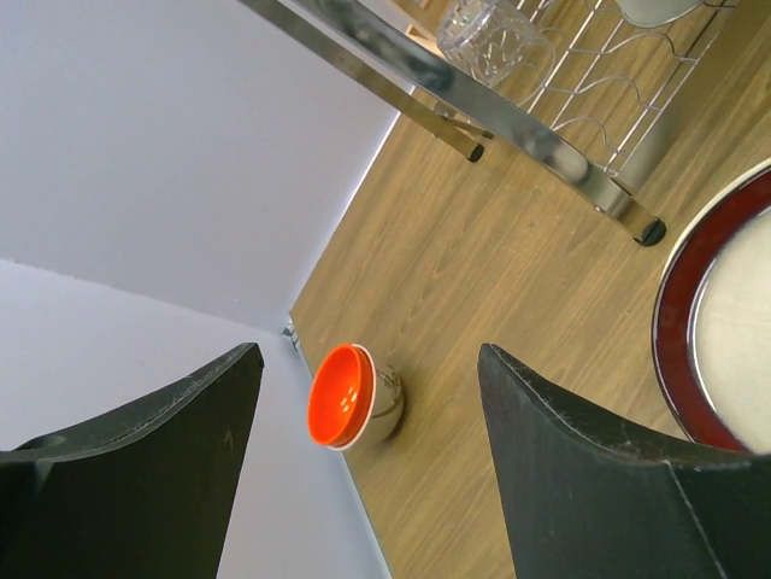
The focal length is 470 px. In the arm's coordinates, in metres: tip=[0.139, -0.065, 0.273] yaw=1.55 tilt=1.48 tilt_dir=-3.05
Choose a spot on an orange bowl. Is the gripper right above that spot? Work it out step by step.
Orange bowl: at (341, 392)
Where the gripper would land: (712, 464)
Offset right in the image ~ -0.343 m
Offset up in the image ~ 0.132 m
Image right, in the arm's axes = (cos(yaw), sin(yaw)) = (cos(1.55), sin(1.55)) = (0.021, 1.000)
Image up, in the arm's axes = (-sin(yaw), cos(yaw)) = (-1.000, 0.021)
Move = offset right * image right + offset up * image up = -0.343 * (0.021, 1.000) + 0.132 * (-1.000, 0.021) = (-0.139, -0.340) m
Goal = tip + move = (0.139, -0.065) + (-0.139, -0.340) = (0.000, -0.405) m
Distance to move = sqrt((-0.139)**2 + (-0.340)**2) = 0.367 m
Lined up (within 0.02 m)? 0.367 >= 0.02, so no
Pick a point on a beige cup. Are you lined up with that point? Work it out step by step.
Beige cup: at (387, 407)
Where the gripper would land: (712, 464)
Offset right in the image ~ -0.268 m
Offset up in the image ~ 0.097 m
Image right, in the arm's axes = (cos(yaw), sin(yaw)) = (cos(1.55), sin(1.55)) = (0.021, 1.000)
Image up, in the arm's axes = (-sin(yaw), cos(yaw)) = (-1.000, 0.021)
Move = offset right * image right + offset up * image up = -0.268 * (0.021, 1.000) + 0.097 * (-1.000, 0.021) = (-0.103, -0.266) m
Goal = tip + move = (0.139, -0.065) + (-0.103, -0.266) = (0.036, -0.331) m
Distance to move = sqrt((-0.103)**2 + (-0.266)**2) = 0.285 m
Lined up (within 0.02 m)? 0.285 >= 0.02, so no
